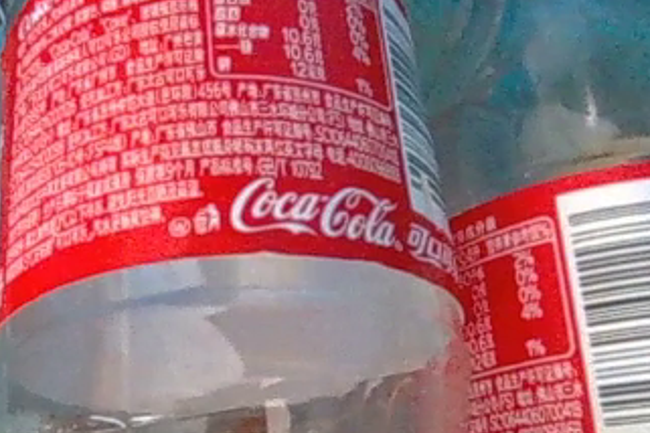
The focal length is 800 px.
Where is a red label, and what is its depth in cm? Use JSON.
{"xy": [213, 77], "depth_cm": 8.9}
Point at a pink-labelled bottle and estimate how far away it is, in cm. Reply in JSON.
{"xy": [229, 357], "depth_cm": 8.2}
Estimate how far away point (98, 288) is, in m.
0.086
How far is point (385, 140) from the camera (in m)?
0.093
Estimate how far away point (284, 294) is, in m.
0.083
